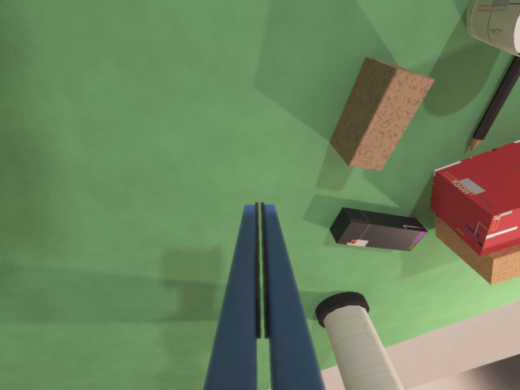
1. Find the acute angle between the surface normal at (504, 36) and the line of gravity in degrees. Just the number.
84
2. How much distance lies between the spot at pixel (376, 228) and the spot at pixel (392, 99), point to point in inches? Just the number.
6.4
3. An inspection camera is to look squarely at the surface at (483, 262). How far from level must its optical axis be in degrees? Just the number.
0
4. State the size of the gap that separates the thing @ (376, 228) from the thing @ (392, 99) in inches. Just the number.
3.1
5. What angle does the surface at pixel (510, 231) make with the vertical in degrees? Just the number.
90
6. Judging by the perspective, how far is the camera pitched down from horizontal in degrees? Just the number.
52
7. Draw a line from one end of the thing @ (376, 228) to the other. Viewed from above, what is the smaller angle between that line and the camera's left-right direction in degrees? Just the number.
16
